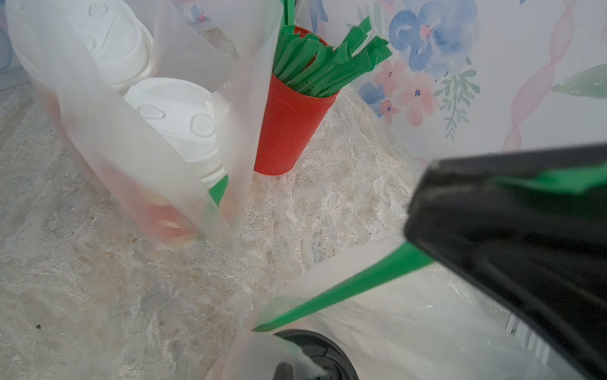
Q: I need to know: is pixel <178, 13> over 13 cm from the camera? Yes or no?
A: yes
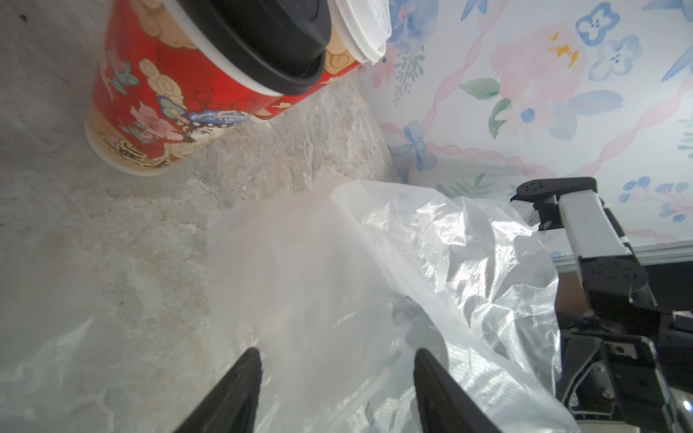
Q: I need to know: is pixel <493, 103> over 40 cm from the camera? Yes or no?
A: yes
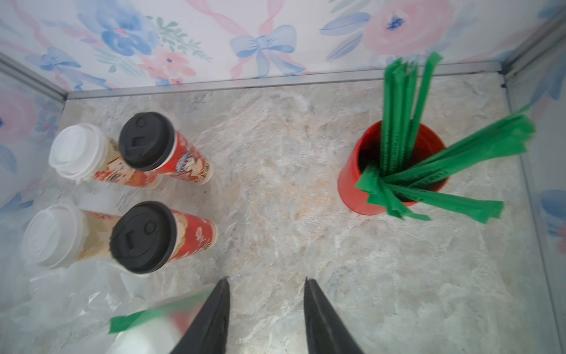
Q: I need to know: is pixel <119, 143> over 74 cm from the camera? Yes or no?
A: no
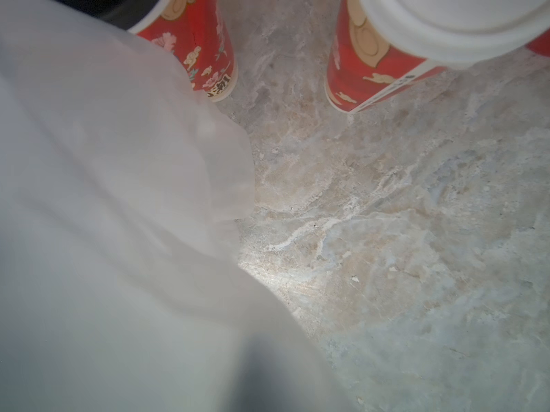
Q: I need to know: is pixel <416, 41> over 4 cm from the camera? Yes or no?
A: yes
